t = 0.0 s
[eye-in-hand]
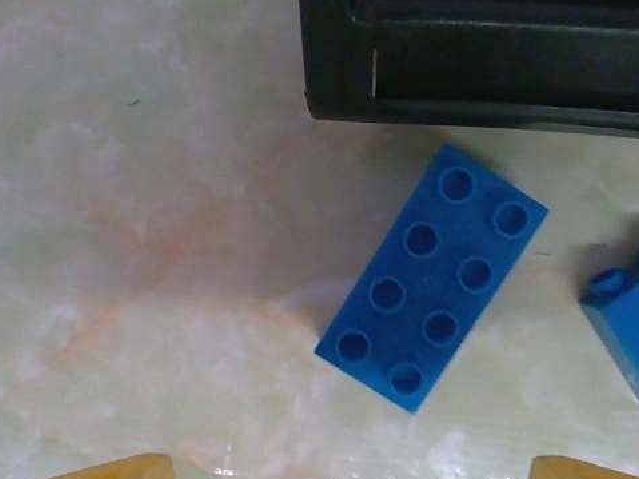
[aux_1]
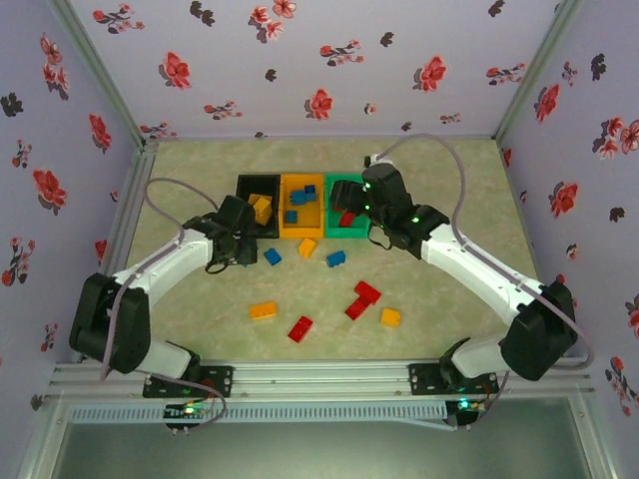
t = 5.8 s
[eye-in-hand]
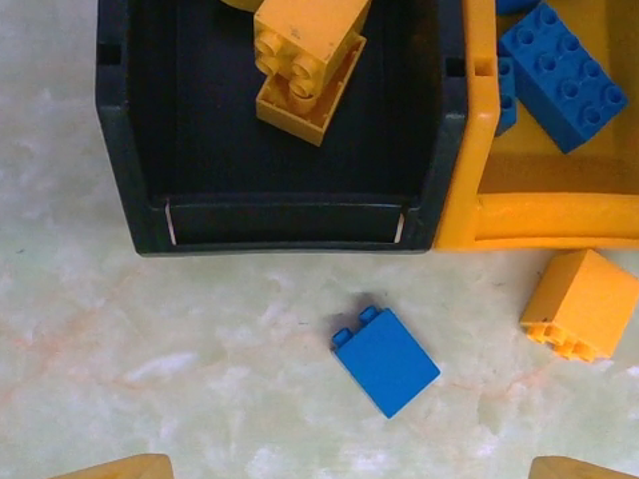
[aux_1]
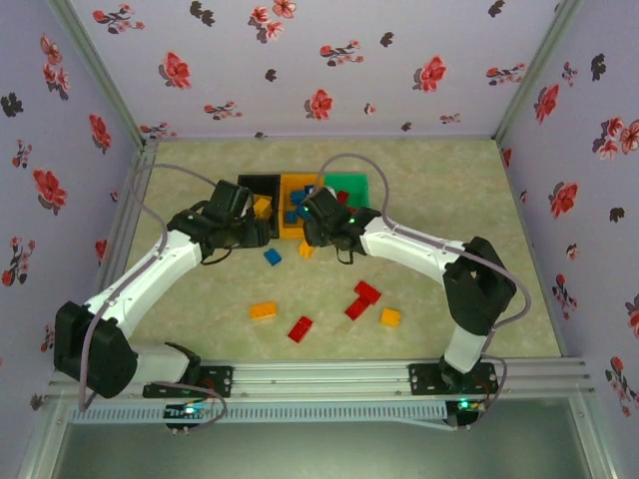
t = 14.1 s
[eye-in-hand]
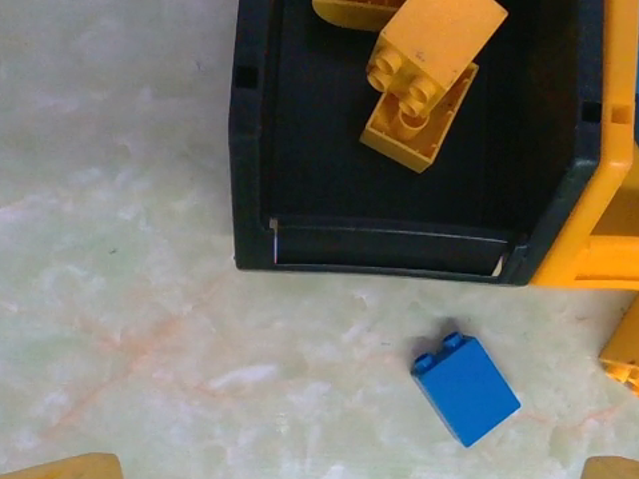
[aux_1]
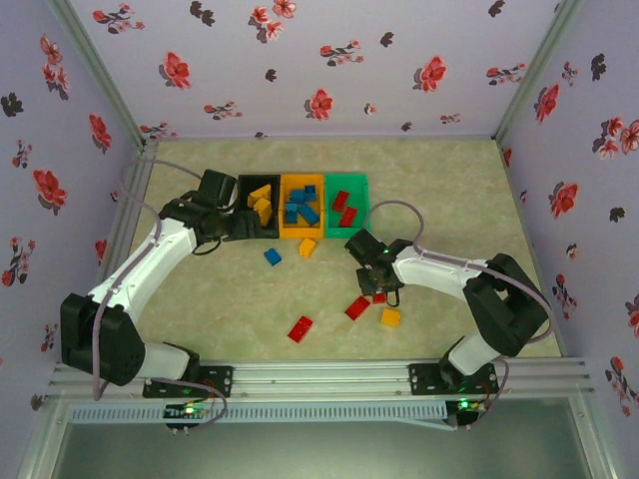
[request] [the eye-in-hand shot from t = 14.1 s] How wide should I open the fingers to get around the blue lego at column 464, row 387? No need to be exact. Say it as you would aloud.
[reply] Three centimetres.
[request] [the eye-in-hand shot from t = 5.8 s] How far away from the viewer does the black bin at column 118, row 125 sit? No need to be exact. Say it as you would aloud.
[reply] Seventeen centimetres.
